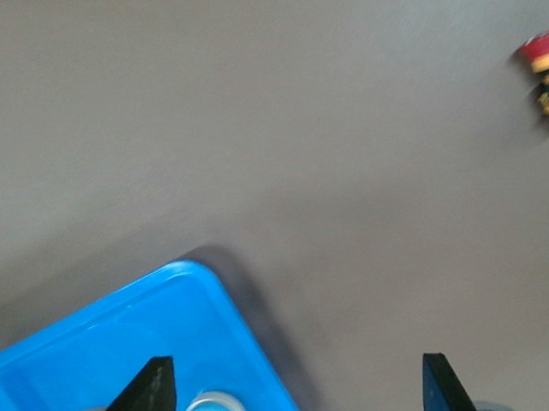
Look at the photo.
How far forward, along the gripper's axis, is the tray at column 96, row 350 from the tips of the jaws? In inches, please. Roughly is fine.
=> 11
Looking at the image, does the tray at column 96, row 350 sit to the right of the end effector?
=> No
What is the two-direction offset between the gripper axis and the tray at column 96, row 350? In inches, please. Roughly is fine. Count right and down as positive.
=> (-9, 5)
